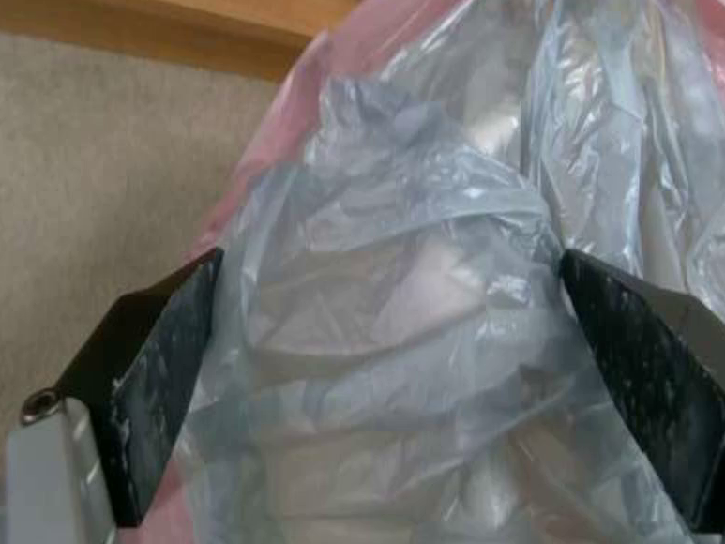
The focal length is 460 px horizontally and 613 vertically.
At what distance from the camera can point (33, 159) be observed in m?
0.320

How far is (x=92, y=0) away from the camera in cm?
31.5

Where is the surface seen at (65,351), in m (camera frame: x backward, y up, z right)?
(-0.293, -0.039, -0.194)

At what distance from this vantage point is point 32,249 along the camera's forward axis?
0.303 metres

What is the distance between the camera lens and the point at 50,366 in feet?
0.943

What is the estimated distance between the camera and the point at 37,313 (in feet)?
0.958

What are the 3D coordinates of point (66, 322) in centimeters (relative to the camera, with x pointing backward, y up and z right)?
(-29.8, -2.5, -19.7)

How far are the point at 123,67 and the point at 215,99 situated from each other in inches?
2.92

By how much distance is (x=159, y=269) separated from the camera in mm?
332

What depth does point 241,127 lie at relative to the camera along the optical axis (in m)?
0.392

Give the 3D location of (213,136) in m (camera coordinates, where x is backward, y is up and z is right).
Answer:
(-0.378, 0.085, -0.125)

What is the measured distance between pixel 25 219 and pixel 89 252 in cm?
4.5

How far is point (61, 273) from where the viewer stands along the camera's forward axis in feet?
1.000

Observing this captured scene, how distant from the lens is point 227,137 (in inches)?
15.11
